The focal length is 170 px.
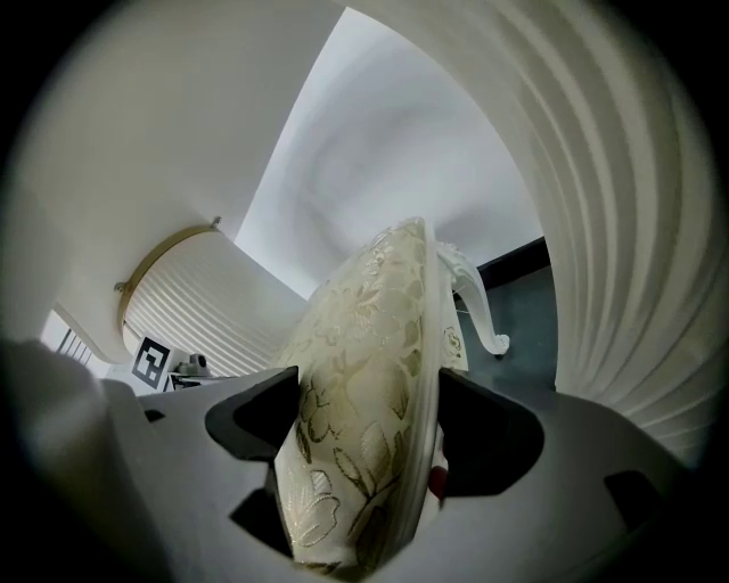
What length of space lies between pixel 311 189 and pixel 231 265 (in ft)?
1.013

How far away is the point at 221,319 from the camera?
0.843 feet

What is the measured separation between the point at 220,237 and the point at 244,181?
15.4cm

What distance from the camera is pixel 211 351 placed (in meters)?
0.235

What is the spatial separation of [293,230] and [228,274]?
1.151ft

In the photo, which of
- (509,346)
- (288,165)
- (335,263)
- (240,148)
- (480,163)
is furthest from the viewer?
(335,263)

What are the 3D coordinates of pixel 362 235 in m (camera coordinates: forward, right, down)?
(0.521, -0.007, -0.167)

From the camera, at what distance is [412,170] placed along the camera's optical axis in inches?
13.58

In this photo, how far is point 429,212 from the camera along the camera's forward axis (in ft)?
1.332

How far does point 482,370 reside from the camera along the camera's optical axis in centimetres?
37.1

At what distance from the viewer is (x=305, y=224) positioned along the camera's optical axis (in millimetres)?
558

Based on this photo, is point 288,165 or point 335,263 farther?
point 335,263

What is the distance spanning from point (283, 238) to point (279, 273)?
9.68 inches

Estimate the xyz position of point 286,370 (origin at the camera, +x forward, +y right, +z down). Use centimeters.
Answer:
(7.6, -3.9, 4.0)

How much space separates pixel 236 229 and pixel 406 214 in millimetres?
550

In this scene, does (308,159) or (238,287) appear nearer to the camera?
(238,287)

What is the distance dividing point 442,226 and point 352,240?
0.277 m

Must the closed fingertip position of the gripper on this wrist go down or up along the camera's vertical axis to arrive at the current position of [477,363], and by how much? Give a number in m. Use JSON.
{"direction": "down", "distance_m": 0.147}

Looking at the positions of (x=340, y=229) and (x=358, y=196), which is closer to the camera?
(x=358, y=196)

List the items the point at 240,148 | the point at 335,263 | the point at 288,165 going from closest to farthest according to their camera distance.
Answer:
1. the point at 240,148
2. the point at 288,165
3. the point at 335,263

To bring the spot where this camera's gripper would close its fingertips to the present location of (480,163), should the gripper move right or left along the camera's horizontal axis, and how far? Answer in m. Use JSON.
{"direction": "right", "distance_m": 0.255}

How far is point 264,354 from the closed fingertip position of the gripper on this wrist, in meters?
0.267

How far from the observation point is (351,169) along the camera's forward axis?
0.384m

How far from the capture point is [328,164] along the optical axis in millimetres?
389

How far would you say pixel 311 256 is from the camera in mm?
661

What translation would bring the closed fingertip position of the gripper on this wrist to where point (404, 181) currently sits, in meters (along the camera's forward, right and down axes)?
(0.264, 0.102, -0.312)

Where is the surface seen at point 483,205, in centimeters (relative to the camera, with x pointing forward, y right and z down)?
(34.4, 28.5, -20.1)
